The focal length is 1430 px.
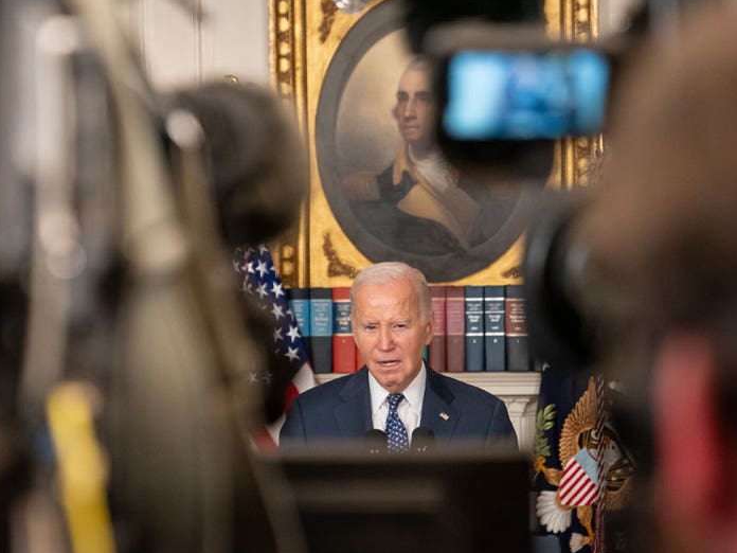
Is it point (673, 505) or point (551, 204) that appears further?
point (551, 204)

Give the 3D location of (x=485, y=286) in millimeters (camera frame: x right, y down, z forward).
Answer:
(490, 43, 6030)

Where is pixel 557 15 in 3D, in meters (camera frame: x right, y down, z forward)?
(0.80, -1.11, 6.12)

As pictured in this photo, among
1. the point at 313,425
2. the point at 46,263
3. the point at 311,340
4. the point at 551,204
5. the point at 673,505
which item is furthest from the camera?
the point at 311,340

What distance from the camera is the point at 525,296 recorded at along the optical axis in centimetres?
118

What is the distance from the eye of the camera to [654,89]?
61 cm

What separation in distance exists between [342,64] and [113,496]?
5097mm

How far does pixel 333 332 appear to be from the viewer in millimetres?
5933

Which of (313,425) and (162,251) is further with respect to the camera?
(313,425)

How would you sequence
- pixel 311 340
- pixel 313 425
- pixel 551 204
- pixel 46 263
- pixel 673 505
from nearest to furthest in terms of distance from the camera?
1. pixel 673 505
2. pixel 46 263
3. pixel 551 204
4. pixel 313 425
5. pixel 311 340

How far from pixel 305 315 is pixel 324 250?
322 millimetres

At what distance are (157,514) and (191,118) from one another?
0.31 metres

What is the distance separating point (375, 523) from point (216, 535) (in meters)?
0.21

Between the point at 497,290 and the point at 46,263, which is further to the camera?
the point at 497,290

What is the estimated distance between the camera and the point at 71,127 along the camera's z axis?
3.35 ft

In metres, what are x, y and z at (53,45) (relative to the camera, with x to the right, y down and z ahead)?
(-0.22, -0.16, 1.01)

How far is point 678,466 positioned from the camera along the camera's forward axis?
61 centimetres

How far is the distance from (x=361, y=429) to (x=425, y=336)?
38cm

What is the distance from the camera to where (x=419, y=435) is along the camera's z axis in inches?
136

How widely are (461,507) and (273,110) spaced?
381mm

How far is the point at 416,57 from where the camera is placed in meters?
1.39

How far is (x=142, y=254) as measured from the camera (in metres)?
1.04

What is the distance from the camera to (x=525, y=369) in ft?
19.9
